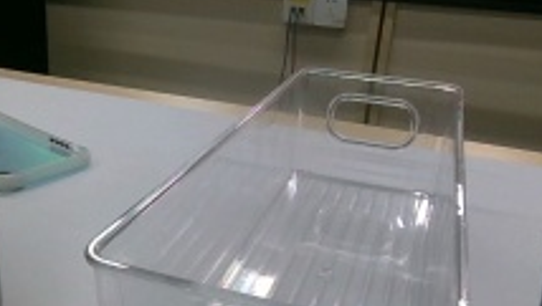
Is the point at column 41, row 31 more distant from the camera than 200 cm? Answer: no
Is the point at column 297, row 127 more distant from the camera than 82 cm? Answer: no
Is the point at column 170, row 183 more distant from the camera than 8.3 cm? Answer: yes
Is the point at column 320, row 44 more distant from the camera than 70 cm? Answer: yes
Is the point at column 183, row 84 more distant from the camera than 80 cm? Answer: yes
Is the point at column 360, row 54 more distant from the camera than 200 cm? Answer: no
